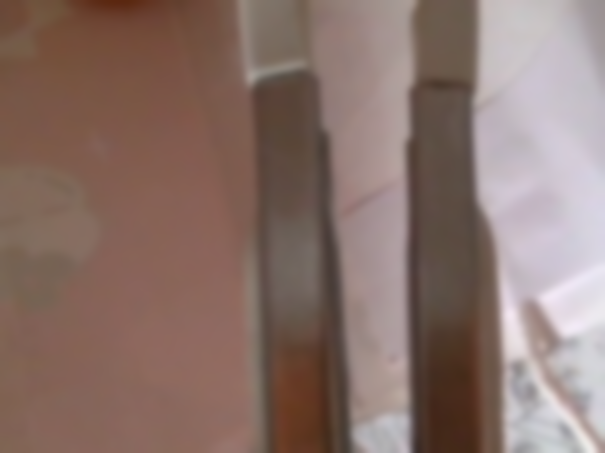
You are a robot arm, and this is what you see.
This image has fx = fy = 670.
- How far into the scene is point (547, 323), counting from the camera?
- approx. 7.7 inches
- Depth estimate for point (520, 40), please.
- approx. 6.4 inches
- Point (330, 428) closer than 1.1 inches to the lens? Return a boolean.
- false
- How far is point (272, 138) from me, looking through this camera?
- approx. 3.0 inches
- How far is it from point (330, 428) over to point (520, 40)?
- approx. 4.9 inches
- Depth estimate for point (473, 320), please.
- approx. 2.7 inches
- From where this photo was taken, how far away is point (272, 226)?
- approx. 2.9 inches
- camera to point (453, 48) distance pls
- approx. 3.0 inches
